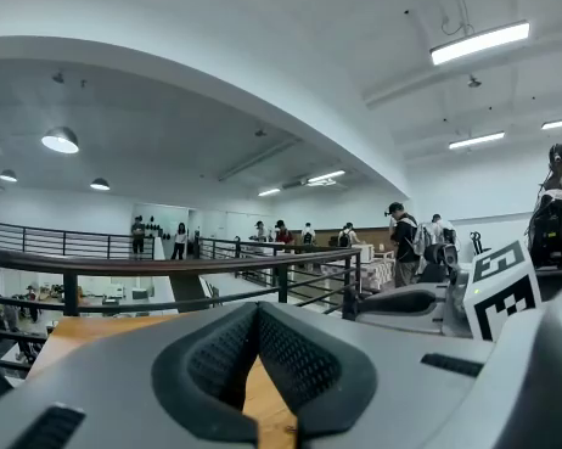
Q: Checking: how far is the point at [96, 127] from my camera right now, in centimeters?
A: 286.0 centimeters
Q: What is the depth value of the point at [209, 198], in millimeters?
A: 6364 millimeters
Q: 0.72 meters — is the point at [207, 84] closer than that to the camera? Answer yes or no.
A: no
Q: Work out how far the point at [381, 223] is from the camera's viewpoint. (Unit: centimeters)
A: 579.7 centimeters
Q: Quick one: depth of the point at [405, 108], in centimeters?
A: 339.7 centimeters
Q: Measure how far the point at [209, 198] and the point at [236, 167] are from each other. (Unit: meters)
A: 1.529 meters
